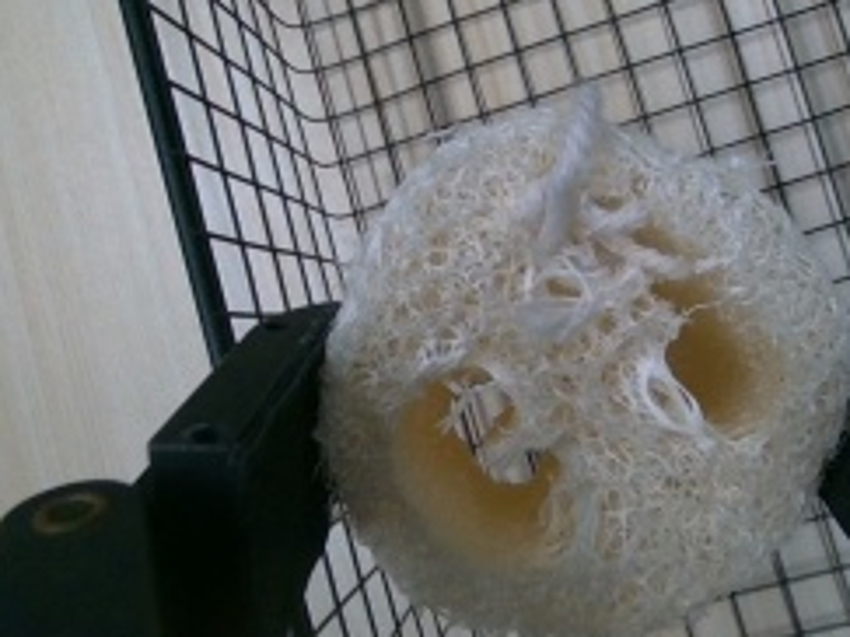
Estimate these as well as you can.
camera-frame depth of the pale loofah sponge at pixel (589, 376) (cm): 7.0
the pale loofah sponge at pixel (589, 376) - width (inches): 1.9
